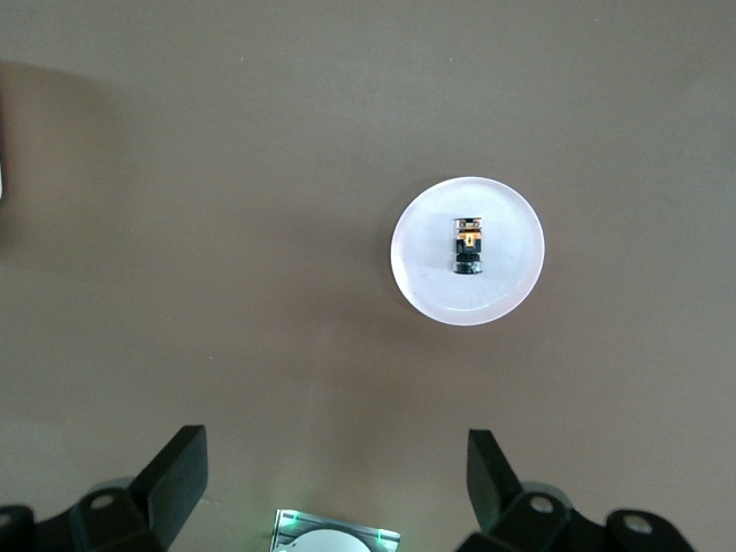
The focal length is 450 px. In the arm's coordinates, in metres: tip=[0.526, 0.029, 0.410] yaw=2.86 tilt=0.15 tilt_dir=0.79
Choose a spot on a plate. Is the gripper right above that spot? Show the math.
Plate: pixel (458, 299)
Going straight down, the gripper lands at: (382, 245)
Error right in the picture: about 0.098 m
Error up in the picture: about -0.069 m
Picture right, in the arm's axes = (cos(yaw), sin(yaw)) = (cos(2.86), sin(2.86)) = (-0.961, 0.278)
Picture up, in the arm's axes = (-sin(yaw), cos(yaw)) = (-0.278, -0.961)
Move = error right * picture right + error up * picture up = 0.098 * (-0.961, 0.278) + (-0.069) * (-0.278, -0.961) = (-0.075, 0.094) m
Target = tip + move = (0.526, 0.029) + (-0.075, 0.094) = (0.451, 0.123) m
Length of the move = sqrt((-0.075)^2 + 0.094^2) = 0.120 m
Lined up (within 0.02 m)? 0.120 >= 0.02, so no
